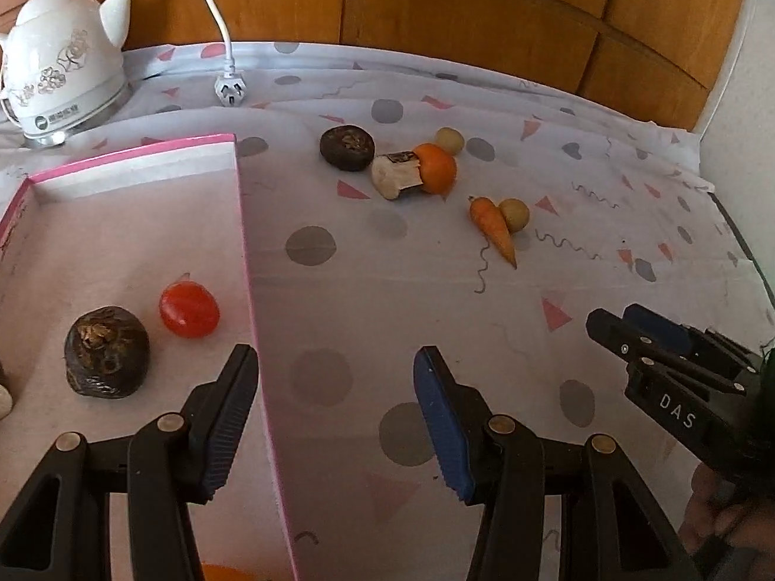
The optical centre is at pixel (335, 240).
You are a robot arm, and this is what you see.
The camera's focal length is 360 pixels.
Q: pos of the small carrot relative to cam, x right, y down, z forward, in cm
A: (10.9, -2.8, 24.3)
